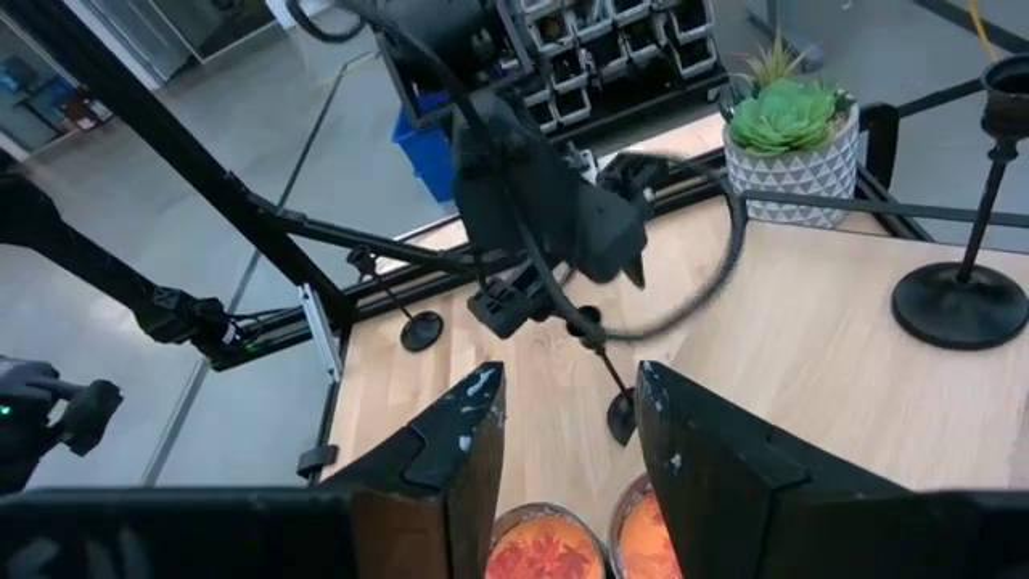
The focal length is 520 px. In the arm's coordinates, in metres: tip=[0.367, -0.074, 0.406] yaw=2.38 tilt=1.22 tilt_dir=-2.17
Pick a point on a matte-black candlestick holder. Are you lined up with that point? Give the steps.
Matte-black candlestick holder: pixel (959, 303)
Where the gripper would land if it went straight down: below the image
Offset right in the image ≈ 0.197 m
Offset up in the image ≈ 0.174 m
Image right, in the arm's axes = (cos(yaw), sin(yaw)) = (cos(2.38), sin(2.38)) = (-0.724, 0.690)
Image up, in the arm's axes = (-sin(yaw), cos(yaw)) = (-0.690, -0.724)
Move = offset right * image right + offset up * image up = 0.197 * (-0.724, 0.690) + 0.174 * (-0.690, -0.724) = (-0.263, 0.010) m
Target = tip + move = (0.367, -0.074) + (-0.263, 0.010) = (0.104, -0.064) m
Length of the move = sqrt((-0.263)^2 + 0.010^2) = 0.263 m
Lined up (within 0.02 m)? 0.263 >= 0.02, so no
